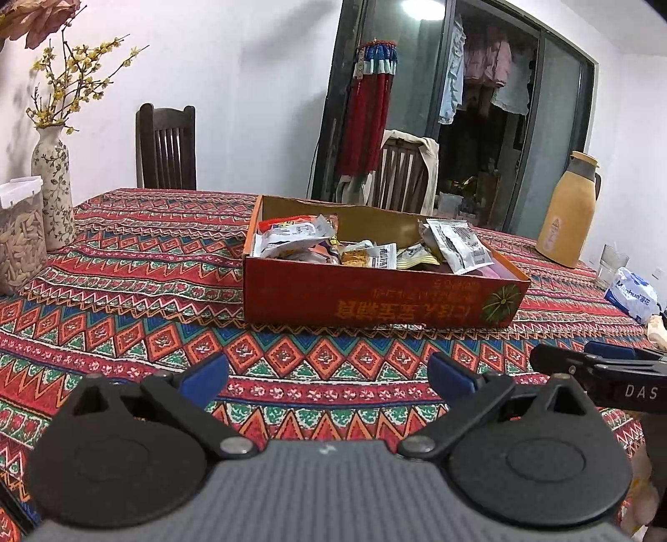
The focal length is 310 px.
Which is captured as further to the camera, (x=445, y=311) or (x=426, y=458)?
(x=445, y=311)

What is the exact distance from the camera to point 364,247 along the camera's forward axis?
39.5 cm

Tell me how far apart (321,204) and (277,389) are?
0.323 m

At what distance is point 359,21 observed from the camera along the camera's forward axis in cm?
151.5

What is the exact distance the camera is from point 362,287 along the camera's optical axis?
28.8 cm

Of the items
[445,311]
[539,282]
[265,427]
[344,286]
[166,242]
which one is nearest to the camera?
[265,427]

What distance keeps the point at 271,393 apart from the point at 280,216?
0.313 metres

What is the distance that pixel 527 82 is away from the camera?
223.3 centimetres

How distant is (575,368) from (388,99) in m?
1.643

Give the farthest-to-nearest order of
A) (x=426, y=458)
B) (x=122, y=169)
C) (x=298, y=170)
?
(x=298, y=170) → (x=122, y=169) → (x=426, y=458)

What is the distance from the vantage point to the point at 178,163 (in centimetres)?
100.2

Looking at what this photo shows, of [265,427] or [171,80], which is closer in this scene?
[265,427]

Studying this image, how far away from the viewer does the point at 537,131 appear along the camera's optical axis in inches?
76.70

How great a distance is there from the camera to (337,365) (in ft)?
0.866

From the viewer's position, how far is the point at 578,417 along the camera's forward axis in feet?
0.179

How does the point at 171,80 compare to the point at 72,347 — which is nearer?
the point at 72,347

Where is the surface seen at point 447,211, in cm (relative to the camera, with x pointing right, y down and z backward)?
(153.3, -87.5, -377.1)

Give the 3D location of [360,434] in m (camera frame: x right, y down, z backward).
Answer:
(0.022, 0.111, -0.202)

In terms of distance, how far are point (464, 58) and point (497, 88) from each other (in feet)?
1.473

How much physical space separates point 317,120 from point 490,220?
113.44 inches

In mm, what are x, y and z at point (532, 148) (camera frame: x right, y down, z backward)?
(1687, -1082, -2014)

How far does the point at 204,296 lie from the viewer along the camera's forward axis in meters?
0.323

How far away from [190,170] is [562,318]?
126.4 cm
